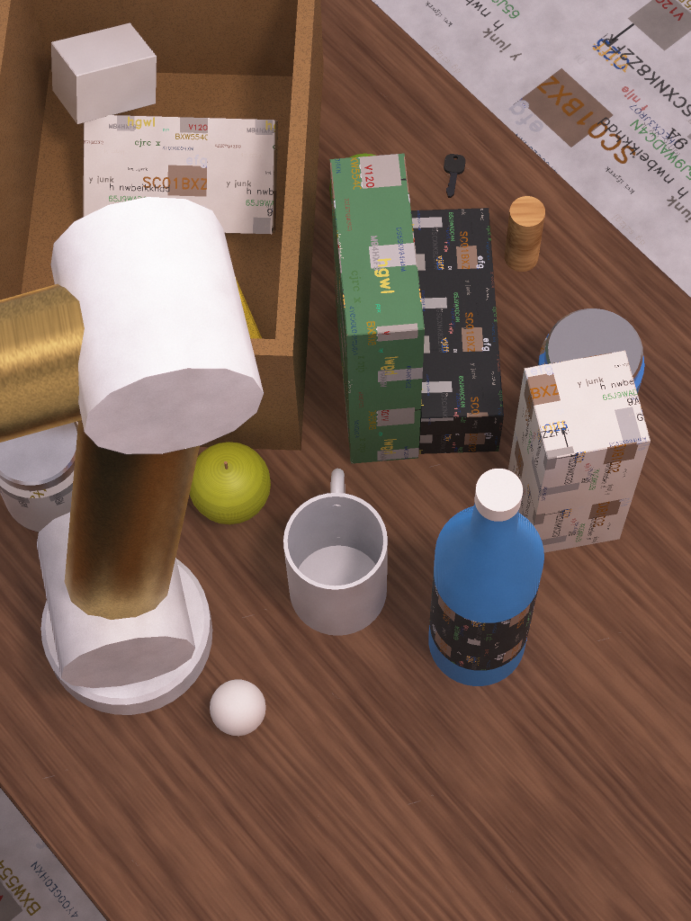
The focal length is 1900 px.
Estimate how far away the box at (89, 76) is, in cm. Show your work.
Actual size ≈ 9.3 cm
Endpoints: (52, 86), (156, 60)
Size in pixels = sqrt((156 - 52)^2 + (86 - 60)^2) = 107 px
Depth = focal length * actual size / size in pixels = 1900 * 9.3 / 107 = 165.1 cm
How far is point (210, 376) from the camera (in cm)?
101.2
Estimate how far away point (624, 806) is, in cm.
143.8
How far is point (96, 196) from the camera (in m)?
1.609
